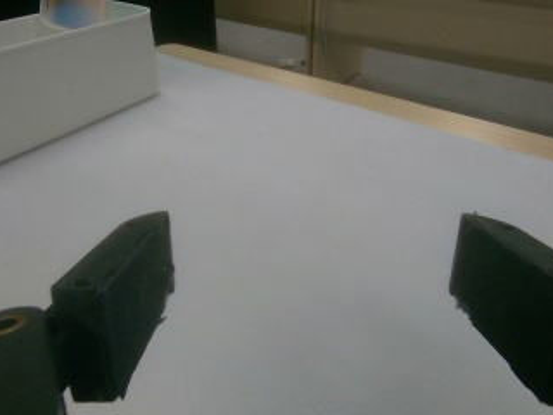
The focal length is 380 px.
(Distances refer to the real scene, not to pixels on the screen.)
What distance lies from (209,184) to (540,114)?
197.0 cm

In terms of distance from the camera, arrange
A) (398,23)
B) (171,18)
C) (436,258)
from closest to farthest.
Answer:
(436,258) < (171,18) < (398,23)

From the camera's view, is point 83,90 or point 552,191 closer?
point 552,191

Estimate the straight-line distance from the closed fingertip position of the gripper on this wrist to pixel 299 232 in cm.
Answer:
16.5

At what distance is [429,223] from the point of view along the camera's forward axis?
284 millimetres

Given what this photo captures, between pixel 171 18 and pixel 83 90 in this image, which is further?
pixel 171 18

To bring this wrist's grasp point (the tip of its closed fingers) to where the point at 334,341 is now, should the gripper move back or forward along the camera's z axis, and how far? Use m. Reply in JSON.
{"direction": "forward", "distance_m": 0.100}

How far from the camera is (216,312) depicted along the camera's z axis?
0.227 metres

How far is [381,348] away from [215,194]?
0.173 meters

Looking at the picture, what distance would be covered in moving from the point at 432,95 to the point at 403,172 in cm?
181.2

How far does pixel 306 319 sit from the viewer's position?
22.3 centimetres

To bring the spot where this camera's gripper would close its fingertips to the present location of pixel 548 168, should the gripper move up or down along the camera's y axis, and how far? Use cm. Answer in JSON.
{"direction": "up", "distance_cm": 4.2}

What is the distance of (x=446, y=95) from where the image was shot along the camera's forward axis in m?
1.911

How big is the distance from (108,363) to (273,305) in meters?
0.171

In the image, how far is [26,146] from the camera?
1.146 feet

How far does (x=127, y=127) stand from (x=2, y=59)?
4.57 inches

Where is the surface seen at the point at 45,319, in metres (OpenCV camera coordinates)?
(-0.039, 0.019, 0.063)

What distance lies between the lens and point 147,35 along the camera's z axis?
40.2 cm

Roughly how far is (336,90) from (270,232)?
0.292 meters

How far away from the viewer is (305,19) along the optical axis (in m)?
1.666

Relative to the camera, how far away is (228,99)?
1.437 feet

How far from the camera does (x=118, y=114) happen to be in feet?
1.353

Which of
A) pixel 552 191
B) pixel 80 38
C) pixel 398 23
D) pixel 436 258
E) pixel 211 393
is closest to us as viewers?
pixel 211 393

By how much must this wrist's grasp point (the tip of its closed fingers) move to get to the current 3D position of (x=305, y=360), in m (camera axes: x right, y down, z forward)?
(0.006, 0.077, 0.092)

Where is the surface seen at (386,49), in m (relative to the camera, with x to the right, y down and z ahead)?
(0.453, -0.653, 1.545)

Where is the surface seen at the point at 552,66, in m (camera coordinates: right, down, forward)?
(0.922, -0.471, 1.244)

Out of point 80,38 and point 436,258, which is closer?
point 436,258
